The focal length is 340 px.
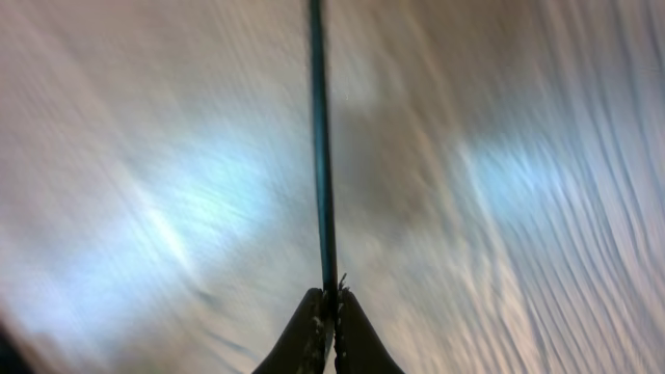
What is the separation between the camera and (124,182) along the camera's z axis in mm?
190

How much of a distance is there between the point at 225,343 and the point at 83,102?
16.2 centimetres

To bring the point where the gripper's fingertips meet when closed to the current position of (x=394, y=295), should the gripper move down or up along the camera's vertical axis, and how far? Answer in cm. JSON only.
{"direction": "down", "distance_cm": 2.1}

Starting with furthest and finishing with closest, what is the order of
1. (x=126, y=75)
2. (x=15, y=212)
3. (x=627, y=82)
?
(x=15, y=212) → (x=126, y=75) → (x=627, y=82)

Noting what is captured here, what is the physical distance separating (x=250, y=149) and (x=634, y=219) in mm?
167

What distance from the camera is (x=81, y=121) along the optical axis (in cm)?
18.4

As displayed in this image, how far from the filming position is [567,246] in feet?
0.470

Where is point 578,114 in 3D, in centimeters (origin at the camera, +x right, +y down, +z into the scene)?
(9.3, -2.8, 12.8)

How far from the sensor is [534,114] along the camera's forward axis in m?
0.131

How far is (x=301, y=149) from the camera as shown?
0.519ft

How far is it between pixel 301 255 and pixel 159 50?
12.2 cm

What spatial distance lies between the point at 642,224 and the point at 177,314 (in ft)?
0.807

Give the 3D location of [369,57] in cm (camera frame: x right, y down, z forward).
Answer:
(1.5, -5.4, 13.9)

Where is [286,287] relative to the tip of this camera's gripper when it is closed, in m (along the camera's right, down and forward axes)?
(-0.025, 0.021, 0.091)

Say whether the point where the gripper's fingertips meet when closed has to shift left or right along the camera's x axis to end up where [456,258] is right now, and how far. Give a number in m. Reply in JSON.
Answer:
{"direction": "right", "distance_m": 0.058}

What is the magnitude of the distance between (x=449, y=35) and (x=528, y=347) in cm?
14.9

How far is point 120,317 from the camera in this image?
228 mm

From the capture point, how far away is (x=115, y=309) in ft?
0.742

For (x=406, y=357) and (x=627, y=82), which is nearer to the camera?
(x=627, y=82)

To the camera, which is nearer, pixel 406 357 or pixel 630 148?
pixel 630 148

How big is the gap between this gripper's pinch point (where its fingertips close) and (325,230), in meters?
0.072

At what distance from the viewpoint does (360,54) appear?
0.140 m

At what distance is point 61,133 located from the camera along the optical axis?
0.190m

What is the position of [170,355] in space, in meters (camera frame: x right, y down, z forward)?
(-0.111, 0.114, 0.228)

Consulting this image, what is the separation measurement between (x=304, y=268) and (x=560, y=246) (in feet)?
0.392

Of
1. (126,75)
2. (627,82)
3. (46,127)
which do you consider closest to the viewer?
(627,82)

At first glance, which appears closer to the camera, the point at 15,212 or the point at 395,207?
the point at 395,207
